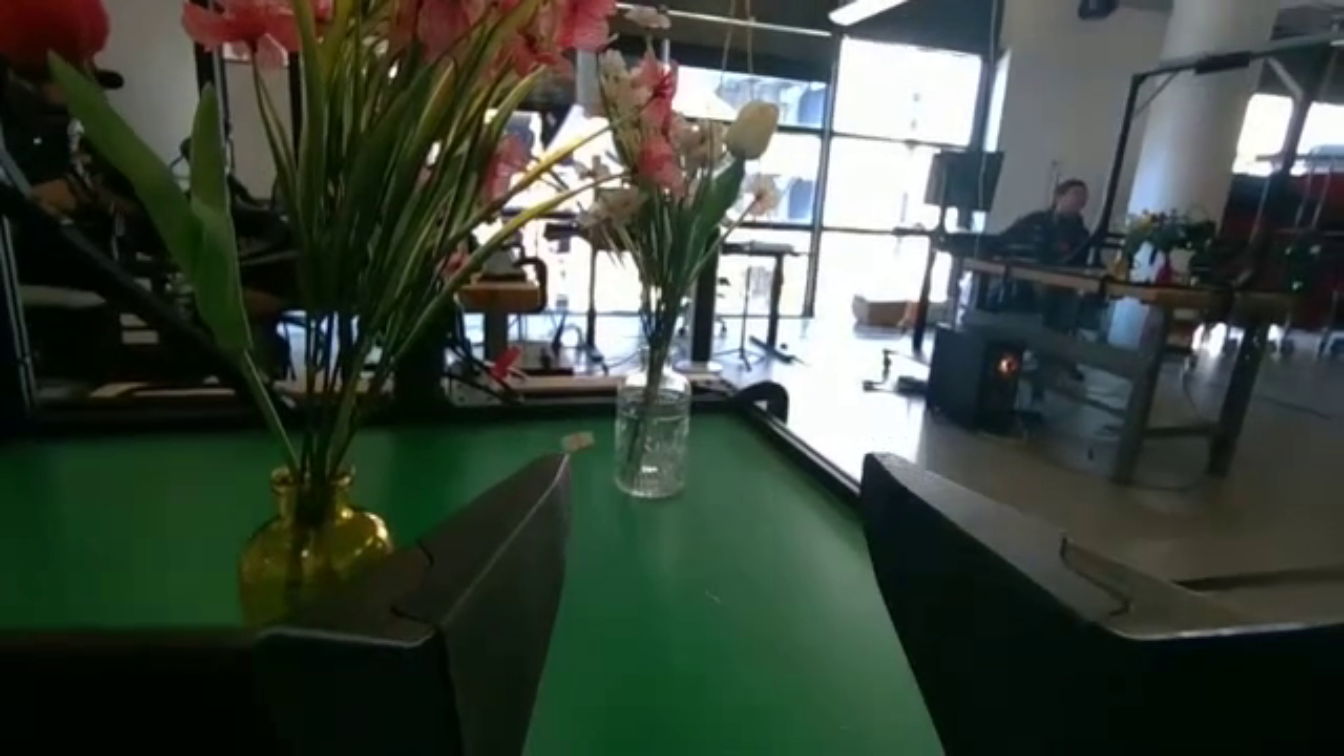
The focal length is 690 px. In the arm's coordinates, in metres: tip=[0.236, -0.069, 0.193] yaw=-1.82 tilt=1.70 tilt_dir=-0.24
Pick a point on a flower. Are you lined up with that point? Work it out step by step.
Flower: pixel (748, 137)
Going straight down, the gripper lands: below the image
Error right in the image ≈ 0.041 m
Error up in the image ≈ 0.421 m
Image right, in the arm's axes = (cos(yaw), sin(yaw)) = (cos(-1.82), sin(-1.82)) = (-0.247, -0.969)
Image up, in the arm's axes = (-sin(yaw), cos(yaw)) = (0.969, -0.247)
Move = error right * image right + error up * image up = 0.041 * (-0.247, -0.969) + 0.421 * (0.969, -0.247) = (0.398, -0.144) m
Goal = tip + move = (0.236, -0.069) + (0.398, -0.144) = (0.634, -0.213) m
Length of the move = sqrt(0.398^2 + (-0.144)^2) = 0.423 m
Lined up (within 0.02 m)? 0.423 >= 0.02, so no
